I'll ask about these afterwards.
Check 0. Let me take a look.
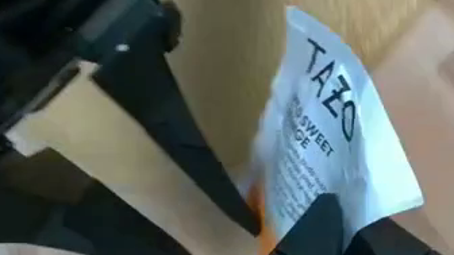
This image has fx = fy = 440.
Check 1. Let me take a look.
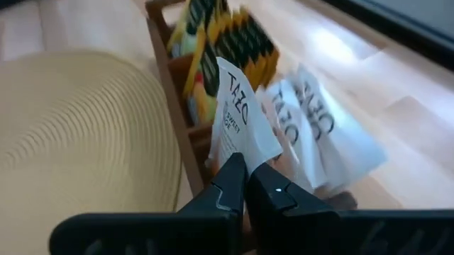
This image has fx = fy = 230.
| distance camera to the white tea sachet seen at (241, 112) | 11 cm |
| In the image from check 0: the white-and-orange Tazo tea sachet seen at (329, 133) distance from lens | 11 cm |
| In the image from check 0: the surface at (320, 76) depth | 11 cm |
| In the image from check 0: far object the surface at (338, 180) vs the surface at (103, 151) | the surface at (103, 151) |
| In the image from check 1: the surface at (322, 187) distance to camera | 11 cm |
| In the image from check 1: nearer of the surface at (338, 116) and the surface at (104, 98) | the surface at (338, 116) |
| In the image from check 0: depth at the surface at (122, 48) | 13 cm |
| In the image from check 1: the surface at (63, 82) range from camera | 27 cm |
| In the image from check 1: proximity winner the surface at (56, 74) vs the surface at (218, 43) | the surface at (218, 43) |
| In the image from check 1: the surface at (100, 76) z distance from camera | 27 cm |
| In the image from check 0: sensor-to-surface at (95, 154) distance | 23 cm |
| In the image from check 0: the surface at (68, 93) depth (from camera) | 25 cm |
